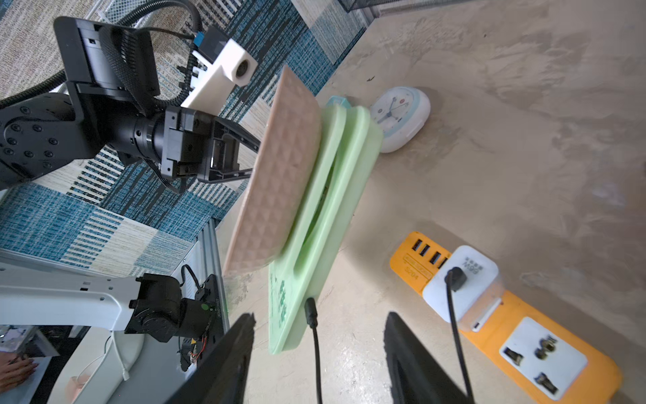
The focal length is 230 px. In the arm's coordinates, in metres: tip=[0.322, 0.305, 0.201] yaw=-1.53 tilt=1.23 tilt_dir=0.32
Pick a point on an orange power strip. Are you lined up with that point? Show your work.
Orange power strip: at (410, 271)
Spot straight below the gripper: (441, 366)
Error right in the image ≈ 0.000 m
Error up in the image ≈ 0.075 m
Image right, in the arm's axes = (cos(yaw), sin(yaw)) = (cos(-1.53), sin(-1.53)) = (0.041, -0.999)
Image up, in the arm's axes = (-sin(yaw), cos(yaw)) = (0.999, 0.041)
Move = error right × image right + error up × image up = 0.000 × (0.041, -0.999) + 0.075 × (0.999, 0.041) = (0.075, 0.003) m
Goal = tip + move = (0.322, 0.305) + (0.075, 0.003) = (0.397, 0.308) m
Length of the move = √(0.075² + 0.003²) = 0.075 m
Lined up (within 0.02 m)? 0.075 ≥ 0.02, so no
